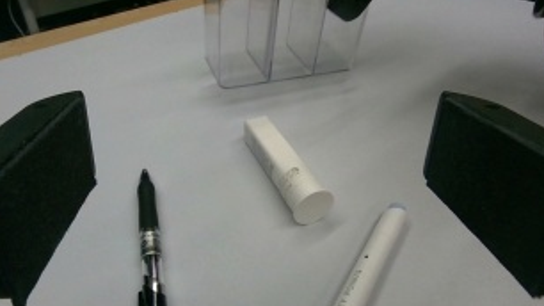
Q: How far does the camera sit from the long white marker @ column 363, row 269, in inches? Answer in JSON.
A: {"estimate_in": 8}
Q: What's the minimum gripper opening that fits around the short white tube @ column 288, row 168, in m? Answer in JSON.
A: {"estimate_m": 0.02}
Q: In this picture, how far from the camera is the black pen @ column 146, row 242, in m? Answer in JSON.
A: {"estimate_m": 0.22}
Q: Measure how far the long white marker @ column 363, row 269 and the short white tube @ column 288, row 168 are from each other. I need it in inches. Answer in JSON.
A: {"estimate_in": 3}
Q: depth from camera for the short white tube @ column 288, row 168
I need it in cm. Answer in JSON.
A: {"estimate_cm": 24}
